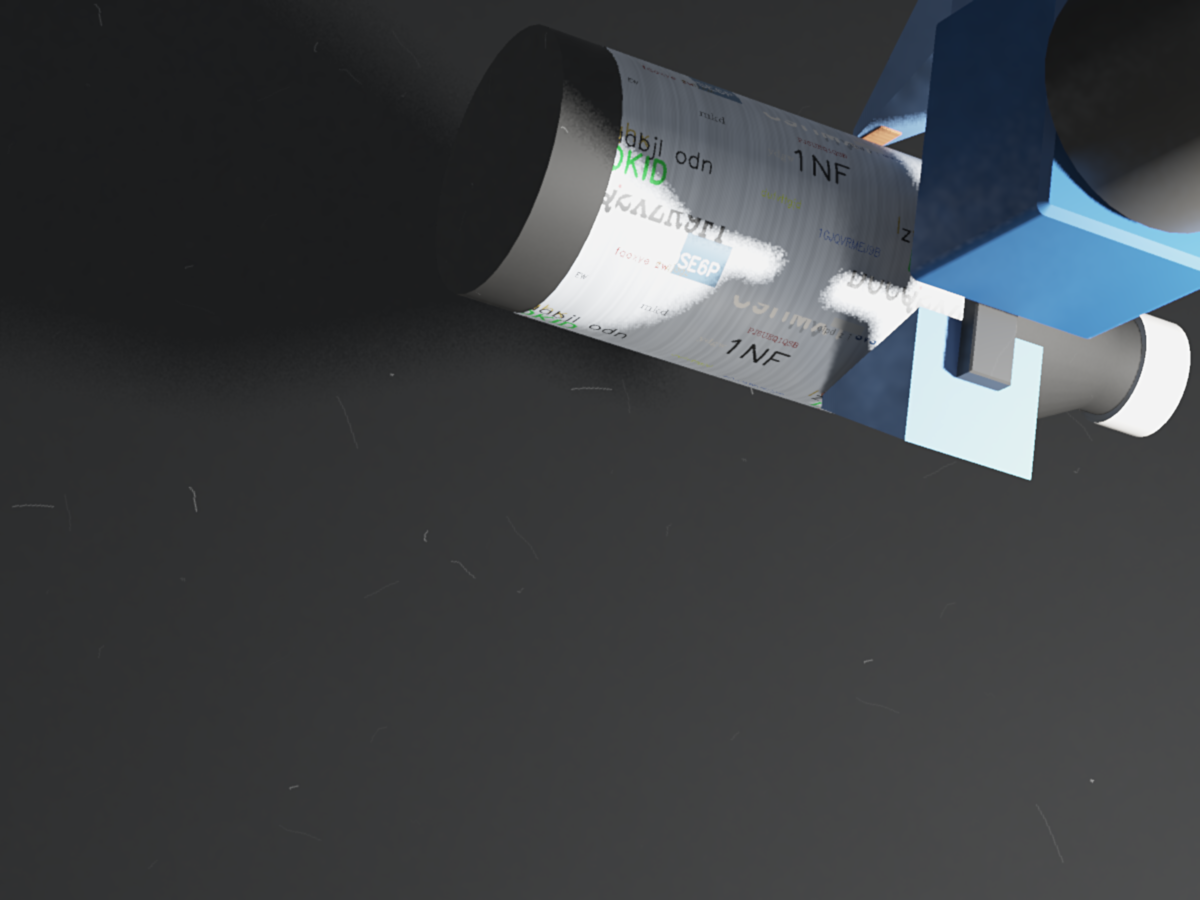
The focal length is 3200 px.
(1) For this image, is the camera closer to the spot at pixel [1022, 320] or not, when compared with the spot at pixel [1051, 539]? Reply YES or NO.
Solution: YES
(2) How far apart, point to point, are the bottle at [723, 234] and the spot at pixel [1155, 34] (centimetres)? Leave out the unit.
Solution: 13.5
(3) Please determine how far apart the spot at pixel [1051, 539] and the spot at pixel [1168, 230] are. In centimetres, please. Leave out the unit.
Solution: 38.3
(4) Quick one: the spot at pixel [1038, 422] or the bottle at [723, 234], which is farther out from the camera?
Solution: spot at pixel [1038, 422]
